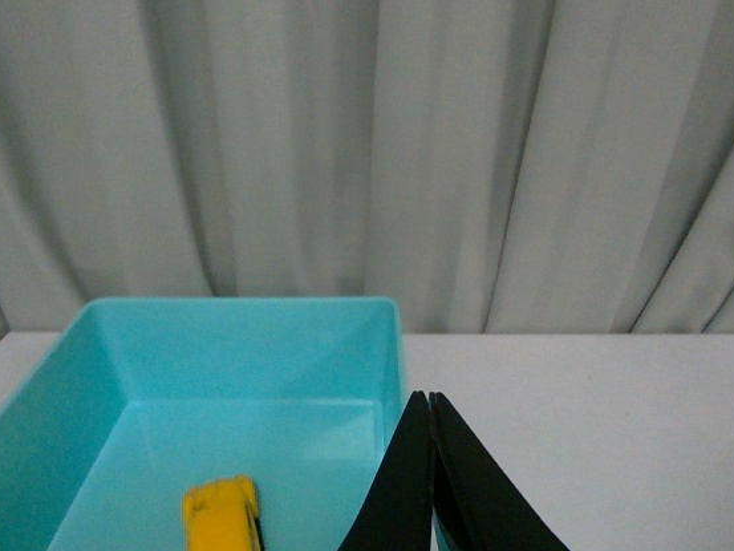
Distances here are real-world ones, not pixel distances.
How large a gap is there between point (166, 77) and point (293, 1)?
117 mm

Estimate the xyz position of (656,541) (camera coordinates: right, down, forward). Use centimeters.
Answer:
(19.7, 18.1, 35.4)

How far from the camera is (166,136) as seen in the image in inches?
16.54

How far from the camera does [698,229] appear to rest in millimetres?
469

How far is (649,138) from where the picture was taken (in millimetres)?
421

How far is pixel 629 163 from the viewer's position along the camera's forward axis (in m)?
0.433

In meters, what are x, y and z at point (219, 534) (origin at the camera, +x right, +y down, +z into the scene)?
(-0.087, 0.152, 0.307)

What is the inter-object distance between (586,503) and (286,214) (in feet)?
1.065

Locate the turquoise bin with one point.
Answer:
[251,324]

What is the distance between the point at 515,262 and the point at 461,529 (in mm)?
440

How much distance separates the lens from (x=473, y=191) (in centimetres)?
45.5

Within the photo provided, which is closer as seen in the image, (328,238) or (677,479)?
(677,479)

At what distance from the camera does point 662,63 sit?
390mm

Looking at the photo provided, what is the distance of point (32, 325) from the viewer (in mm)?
543

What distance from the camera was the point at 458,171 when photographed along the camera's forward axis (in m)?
0.445

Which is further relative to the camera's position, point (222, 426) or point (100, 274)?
point (100, 274)

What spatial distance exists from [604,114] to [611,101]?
0.034 feet
